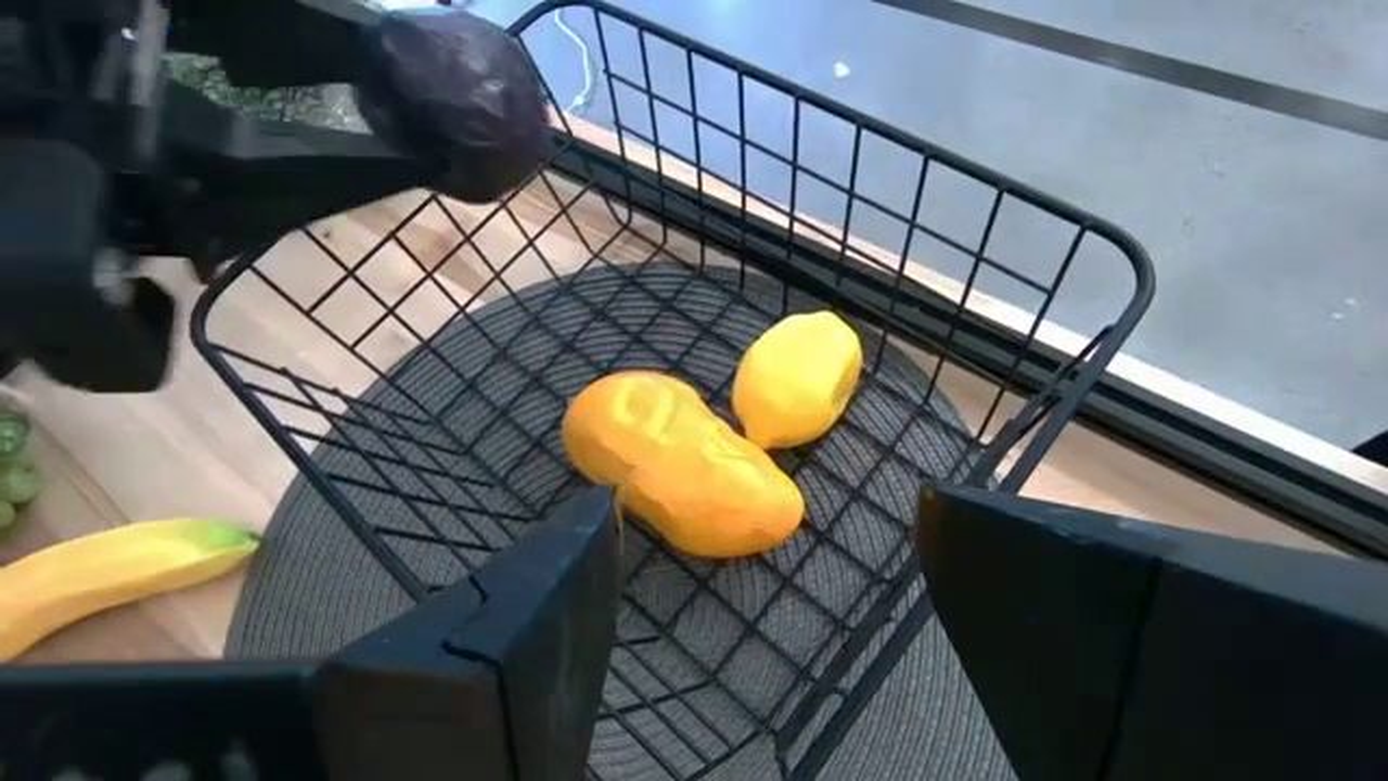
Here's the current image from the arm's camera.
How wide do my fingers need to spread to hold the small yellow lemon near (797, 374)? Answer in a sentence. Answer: I'd put it at 0.068 m.
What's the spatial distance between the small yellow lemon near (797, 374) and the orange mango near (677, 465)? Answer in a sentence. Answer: The distance is about 0.067 m.
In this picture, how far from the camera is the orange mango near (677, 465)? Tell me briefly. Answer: Depth: 0.292 m.
